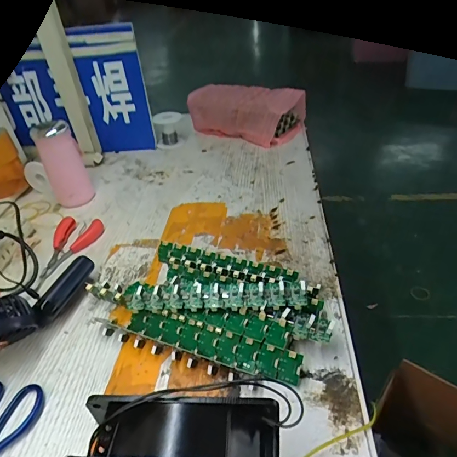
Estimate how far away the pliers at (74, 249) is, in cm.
55.3
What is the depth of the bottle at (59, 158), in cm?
65.0
